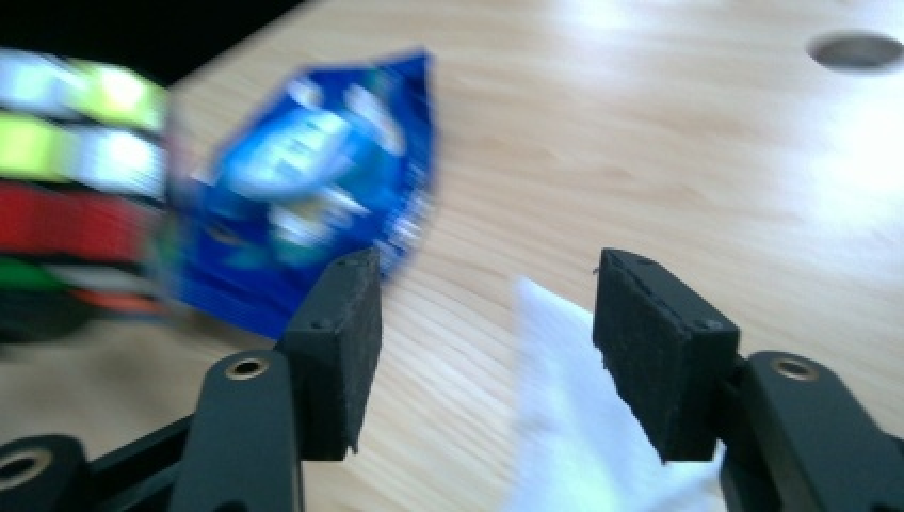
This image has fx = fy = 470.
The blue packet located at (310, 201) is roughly 19.8cm across.
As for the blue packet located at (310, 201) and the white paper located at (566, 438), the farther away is the blue packet.
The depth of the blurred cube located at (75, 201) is 16.5cm.
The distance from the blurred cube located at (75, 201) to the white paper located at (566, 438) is 20.2cm.
